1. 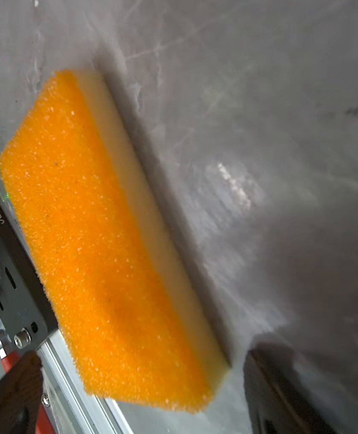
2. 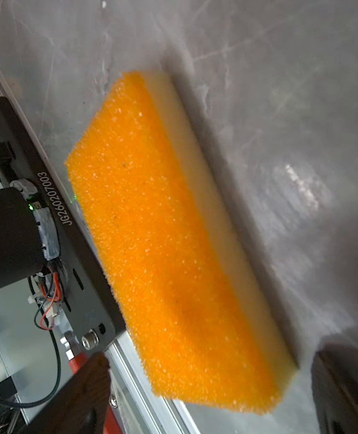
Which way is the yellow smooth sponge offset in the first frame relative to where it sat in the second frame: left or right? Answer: left
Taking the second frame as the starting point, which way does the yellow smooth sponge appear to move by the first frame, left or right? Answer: left
